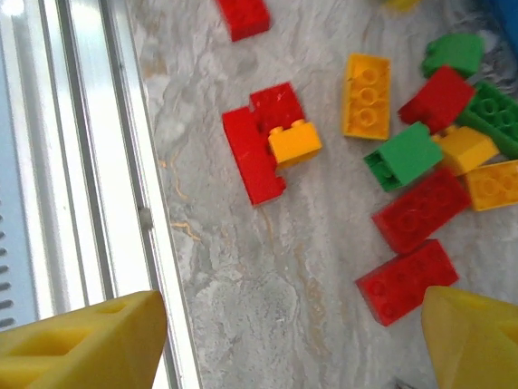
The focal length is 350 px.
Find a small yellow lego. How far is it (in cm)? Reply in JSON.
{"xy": [296, 144], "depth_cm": 23.4}
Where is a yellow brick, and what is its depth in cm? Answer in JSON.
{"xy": [367, 76], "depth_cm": 26.5}
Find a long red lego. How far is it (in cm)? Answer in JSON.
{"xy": [244, 10], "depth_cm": 26.1}
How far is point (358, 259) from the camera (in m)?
0.257
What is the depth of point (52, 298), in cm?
22.4
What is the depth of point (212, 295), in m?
0.239
